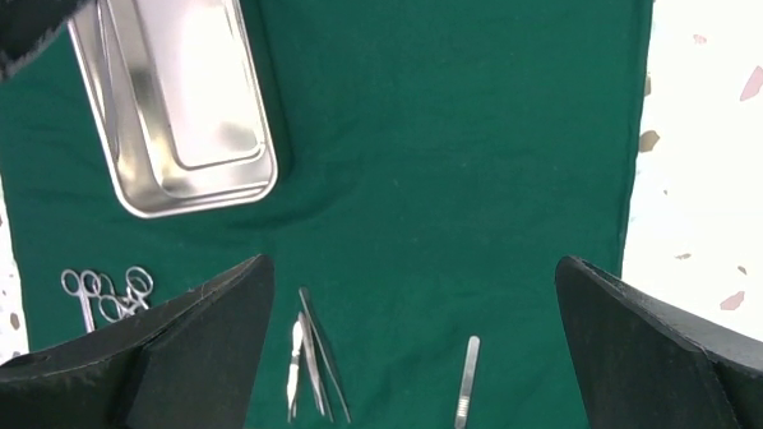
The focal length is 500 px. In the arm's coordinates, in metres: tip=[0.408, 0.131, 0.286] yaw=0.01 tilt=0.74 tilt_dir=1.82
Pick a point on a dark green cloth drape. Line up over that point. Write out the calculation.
Dark green cloth drape: pixel (457, 35)
Spot straight below the gripper: (487, 174)
Offset right in the image: about -0.025 m
Offset up in the image: about 0.109 m
Image right, in the arm's axes = (cos(yaw), sin(yaw)) = (cos(0.01), sin(0.01)) = (1.000, 0.010)
Image up, in the arm's axes = (-sin(yaw), cos(yaw)) = (-0.010, 1.000)
Move = offset right * image right + offset up * image up = -0.025 * (1.000, 0.010) + 0.109 * (-0.010, 1.000) = (-0.026, 0.109) m
Goal = tip + move = (0.408, 0.131) + (-0.026, 0.109) = (0.382, 0.240) m
Distance to move = sqrt((-0.026)^2 + 0.109^2) = 0.112 m
Already lined up (within 0.02 m)? 0.112 >= 0.02, so no
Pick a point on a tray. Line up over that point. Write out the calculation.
Tray: pixel (160, 44)
Spot straight below the gripper: (487, 174)
Offset right in the image: about -0.293 m
Offset up in the image: about 0.111 m
Image right, in the arm's axes = (cos(yaw), sin(yaw)) = (cos(0.01), sin(0.01)) = (1.000, 0.010)
Image up, in the arm's axes = (-sin(yaw), cos(yaw)) = (-0.010, 1.000)
Move = offset right * image right + offset up * image up = -0.293 * (1.000, 0.010) + 0.111 * (-0.010, 1.000) = (-0.294, 0.108) m
Goal = tip + move = (0.408, 0.131) + (-0.294, 0.108) = (0.114, 0.239) m
Distance to move = sqrt((-0.294)^2 + 0.108^2) = 0.313 m
Already lined up (within 0.02 m)? 0.313 >= 0.02, so no
